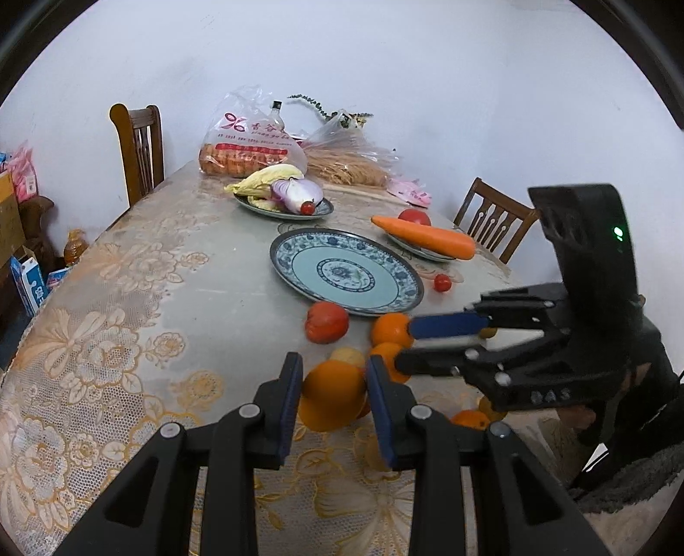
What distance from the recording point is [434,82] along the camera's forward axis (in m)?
1.098

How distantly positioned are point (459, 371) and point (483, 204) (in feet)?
4.293

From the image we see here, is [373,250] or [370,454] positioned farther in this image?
[373,250]

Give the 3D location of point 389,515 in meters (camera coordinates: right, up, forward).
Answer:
(0.028, -0.130, 0.101)

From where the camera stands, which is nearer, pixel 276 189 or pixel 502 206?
pixel 276 189

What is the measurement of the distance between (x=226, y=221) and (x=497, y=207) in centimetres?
122.8

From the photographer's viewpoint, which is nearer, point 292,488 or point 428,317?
point 292,488

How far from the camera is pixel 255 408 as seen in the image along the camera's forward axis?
7.4 centimetres

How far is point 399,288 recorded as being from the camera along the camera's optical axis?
30.2 cm

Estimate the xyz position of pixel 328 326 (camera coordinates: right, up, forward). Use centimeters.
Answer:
(-1.0, -3.5, 19.1)

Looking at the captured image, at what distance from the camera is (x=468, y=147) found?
1.373m

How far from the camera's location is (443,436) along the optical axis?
62 mm

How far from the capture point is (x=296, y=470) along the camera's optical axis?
11.5 cm

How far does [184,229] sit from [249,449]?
0.320 m

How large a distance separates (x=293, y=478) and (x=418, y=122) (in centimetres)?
152.6

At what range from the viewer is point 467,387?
0.204 m

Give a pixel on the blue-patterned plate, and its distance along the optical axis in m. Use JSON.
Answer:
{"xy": [347, 274], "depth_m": 0.300}

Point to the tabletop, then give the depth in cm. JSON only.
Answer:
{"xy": [204, 300], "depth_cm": 20.7}

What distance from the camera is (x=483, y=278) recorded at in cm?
45.3
